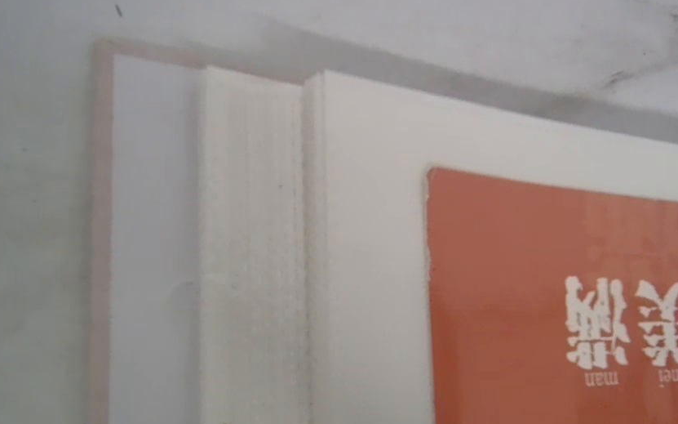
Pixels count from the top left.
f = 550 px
Query: Work out how far the spot at pixel (67, 101) is from the spot at pixel (427, 270). [inches] No need to be exact. Just the number.
Result: 3
Query: Can you tell how far the spot at pixel (138, 411) is from the camera, in inches? No need to be exact. Just the number.
Result: 4
Query: Camera distance of the spot at pixel (276, 118), in inches? No need to be exact. Just the number.
Result: 4
Query: What's the distance to the spot at pixel (103, 81) from the camera position, in inches? No need to be exact. Just the number.
Result: 4
Query: How far into the scene is the spot at pixel (52, 406), counting from the camera, in inches? No need to be exact. Just the number.
Result: 4
Query: Distance from the spot at pixel (14, 247) to the spot at pixel (52, 406), in inches? No need to be exact. Just the number.
Result: 1
Query: Estimate the camera's range to the spot at pixel (67, 101). [inches] No need to be exact. Just the number.
Result: 4
